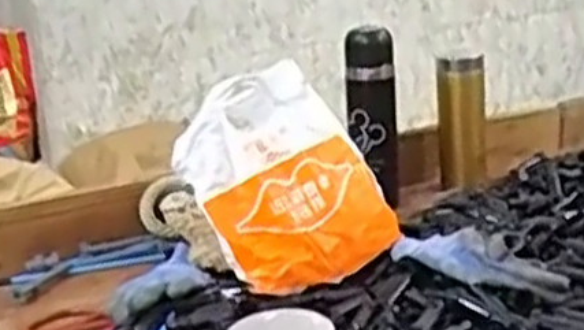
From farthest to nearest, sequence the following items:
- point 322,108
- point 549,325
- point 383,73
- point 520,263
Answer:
point 383,73
point 322,108
point 520,263
point 549,325

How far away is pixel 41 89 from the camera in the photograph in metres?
2.549

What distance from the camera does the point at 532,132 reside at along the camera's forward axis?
1389 millimetres

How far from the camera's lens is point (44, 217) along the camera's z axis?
1.112m

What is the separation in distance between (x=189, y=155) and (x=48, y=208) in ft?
0.793

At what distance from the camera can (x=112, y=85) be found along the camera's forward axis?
262.3 cm

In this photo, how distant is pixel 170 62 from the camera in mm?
2671

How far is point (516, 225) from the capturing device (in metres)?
1.079

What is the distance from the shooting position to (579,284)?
0.928 m

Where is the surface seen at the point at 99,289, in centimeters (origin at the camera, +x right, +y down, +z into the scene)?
(-20.4, 13.2, 105.1)

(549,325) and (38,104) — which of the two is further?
(38,104)

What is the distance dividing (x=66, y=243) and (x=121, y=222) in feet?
0.216

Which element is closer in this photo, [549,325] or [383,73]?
[549,325]

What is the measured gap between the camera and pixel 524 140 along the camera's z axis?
4.539ft

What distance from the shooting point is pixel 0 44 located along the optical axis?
8.663 ft

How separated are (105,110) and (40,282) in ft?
5.114

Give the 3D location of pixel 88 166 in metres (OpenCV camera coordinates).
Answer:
(-0.485, 0.004, 2.367)

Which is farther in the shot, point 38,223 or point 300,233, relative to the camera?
point 38,223

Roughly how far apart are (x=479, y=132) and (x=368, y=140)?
6.47 inches

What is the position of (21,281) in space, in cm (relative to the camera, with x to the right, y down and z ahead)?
(-29.9, 12.8, 109.7)

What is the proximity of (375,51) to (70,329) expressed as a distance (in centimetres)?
48.2

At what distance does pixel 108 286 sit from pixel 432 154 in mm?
507

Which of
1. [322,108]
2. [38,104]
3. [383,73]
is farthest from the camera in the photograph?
[38,104]
